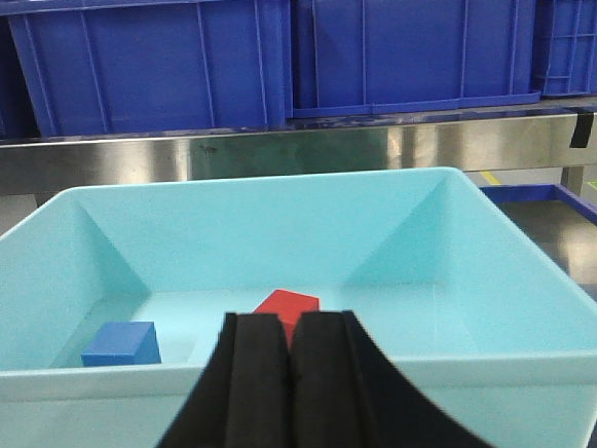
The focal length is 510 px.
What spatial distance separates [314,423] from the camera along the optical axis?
79 millimetres

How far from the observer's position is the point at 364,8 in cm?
64.7

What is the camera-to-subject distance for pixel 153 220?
0.420 meters

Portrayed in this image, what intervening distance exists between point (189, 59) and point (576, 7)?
49.3cm

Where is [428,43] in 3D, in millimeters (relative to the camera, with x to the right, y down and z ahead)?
(167, -232, 652)

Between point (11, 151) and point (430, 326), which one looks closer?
point (430, 326)

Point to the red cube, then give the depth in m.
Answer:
(288, 303), 0.349 m

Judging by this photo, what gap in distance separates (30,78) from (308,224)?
0.417m

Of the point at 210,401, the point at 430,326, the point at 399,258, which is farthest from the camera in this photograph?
the point at 399,258

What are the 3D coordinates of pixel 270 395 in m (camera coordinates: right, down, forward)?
(-0.005, 0.028, 0.085)

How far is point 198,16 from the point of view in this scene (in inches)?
22.42

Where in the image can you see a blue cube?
(121,344)

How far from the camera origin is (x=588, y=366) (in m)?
0.201

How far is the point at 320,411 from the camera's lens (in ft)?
0.271

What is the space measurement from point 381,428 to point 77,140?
1.887ft

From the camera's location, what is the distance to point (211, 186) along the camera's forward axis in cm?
41.0

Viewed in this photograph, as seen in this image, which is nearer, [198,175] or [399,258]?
[399,258]

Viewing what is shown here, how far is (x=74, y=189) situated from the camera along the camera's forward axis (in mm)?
412

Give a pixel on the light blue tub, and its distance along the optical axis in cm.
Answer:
(534, 360), 20.0 cm

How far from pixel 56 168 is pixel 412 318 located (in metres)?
0.424
